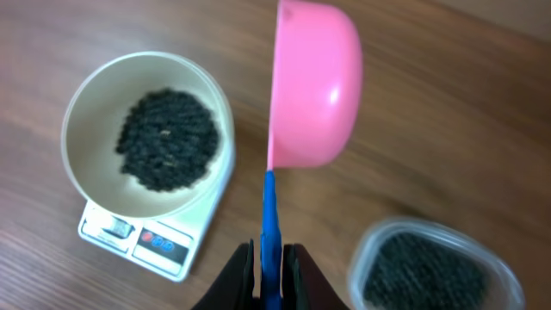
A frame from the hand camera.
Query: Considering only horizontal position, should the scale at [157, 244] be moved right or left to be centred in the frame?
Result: right
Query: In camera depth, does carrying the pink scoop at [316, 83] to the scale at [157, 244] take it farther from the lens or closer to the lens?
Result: farther
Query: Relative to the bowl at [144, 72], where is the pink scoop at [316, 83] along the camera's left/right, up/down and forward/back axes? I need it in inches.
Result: 6.2 right / 2.5 down / 8.0 back
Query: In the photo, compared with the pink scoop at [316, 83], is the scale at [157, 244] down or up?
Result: down
